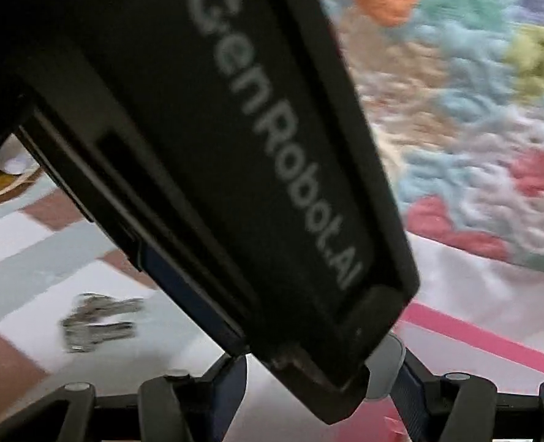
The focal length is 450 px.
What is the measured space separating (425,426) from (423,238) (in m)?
0.340

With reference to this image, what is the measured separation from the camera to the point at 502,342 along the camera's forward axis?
292 millimetres

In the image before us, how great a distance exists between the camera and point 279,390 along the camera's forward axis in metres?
0.348

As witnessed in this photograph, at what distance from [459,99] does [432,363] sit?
0.221m

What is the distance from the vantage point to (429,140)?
396 millimetres

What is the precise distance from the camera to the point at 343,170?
4.3cm

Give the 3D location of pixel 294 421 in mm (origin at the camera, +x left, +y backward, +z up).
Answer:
(-16, -323, -151)

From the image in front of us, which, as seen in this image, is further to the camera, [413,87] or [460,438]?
[413,87]

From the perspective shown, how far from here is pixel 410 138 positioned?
1.342 ft

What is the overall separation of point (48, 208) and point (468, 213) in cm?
44.2

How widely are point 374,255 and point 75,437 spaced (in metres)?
0.059

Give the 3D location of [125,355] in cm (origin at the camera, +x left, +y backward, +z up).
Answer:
(11.7, -33.7, -10.3)

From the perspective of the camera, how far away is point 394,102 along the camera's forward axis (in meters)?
0.410

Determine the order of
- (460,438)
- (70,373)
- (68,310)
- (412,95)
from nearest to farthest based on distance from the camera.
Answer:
(460,438)
(70,373)
(68,310)
(412,95)

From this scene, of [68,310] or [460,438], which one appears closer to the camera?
[460,438]

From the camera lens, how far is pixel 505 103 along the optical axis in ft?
1.090

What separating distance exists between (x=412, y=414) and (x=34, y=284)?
36.9cm

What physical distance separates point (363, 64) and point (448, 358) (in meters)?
0.280

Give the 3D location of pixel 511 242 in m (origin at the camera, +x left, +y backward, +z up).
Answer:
(-0.213, -0.368, -0.017)

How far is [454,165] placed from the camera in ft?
1.260

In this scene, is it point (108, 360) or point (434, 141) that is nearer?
point (108, 360)

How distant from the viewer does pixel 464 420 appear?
7.2cm

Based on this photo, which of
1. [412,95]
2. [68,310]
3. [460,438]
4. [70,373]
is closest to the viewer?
[460,438]
